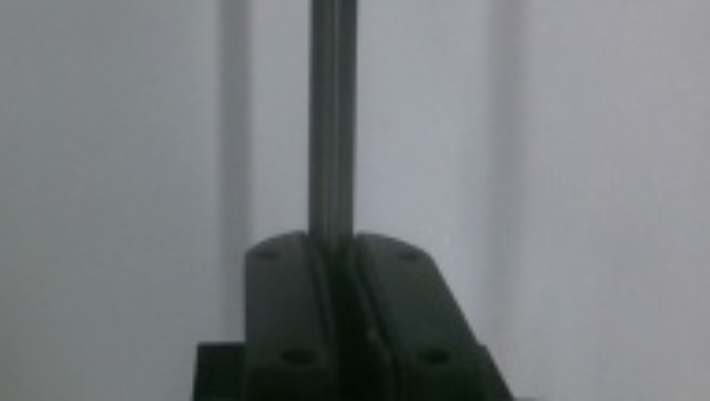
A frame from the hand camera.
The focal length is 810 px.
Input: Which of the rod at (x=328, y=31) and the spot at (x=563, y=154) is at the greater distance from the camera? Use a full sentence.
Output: Out of the rod at (x=328, y=31) and the spot at (x=563, y=154), the one further from the camera is the spot at (x=563, y=154).
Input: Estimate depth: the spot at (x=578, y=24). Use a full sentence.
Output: The spot at (x=578, y=24) lies at roughly 16.6 centimetres from the camera.
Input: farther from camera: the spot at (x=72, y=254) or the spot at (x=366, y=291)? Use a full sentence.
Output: Comparing how far the spot at (x=72, y=254) and the spot at (x=366, y=291) are from the camera, the farther is the spot at (x=72, y=254).
